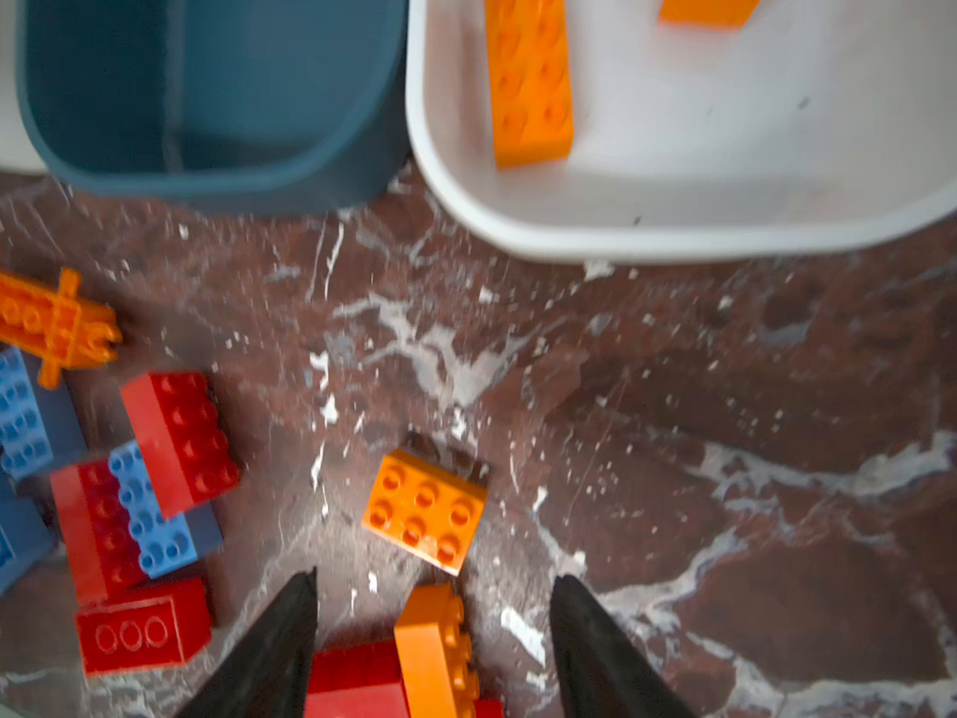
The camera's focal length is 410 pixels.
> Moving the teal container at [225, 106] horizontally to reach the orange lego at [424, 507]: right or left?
right
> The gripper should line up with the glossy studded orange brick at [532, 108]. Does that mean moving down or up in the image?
up
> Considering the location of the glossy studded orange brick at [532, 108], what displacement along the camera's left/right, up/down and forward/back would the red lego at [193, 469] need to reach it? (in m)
0.154 to the right, 0.143 up, 0.033 back
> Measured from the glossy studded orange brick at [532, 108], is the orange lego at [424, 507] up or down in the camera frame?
down
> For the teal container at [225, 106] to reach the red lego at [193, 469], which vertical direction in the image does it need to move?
down
